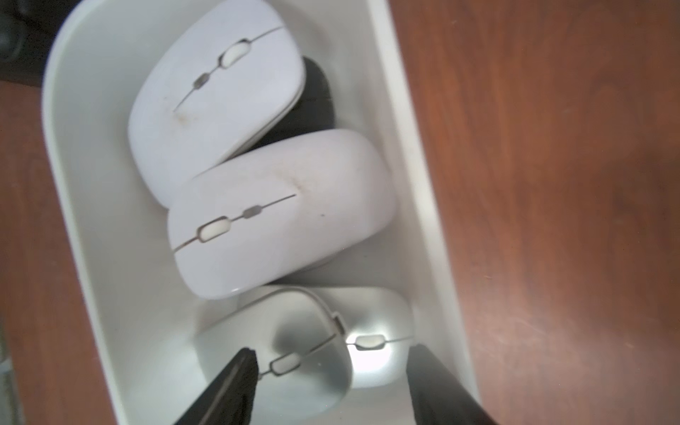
Compared with the spot now at the image centre, does the white storage box at pixel column 147, row 316 slip out of the picture later or earlier when the camera turns right?
Earlier.
In the camera image, if the gripper moves a little to the right, is it moving toward or away from the white mouse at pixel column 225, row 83?
Away from.
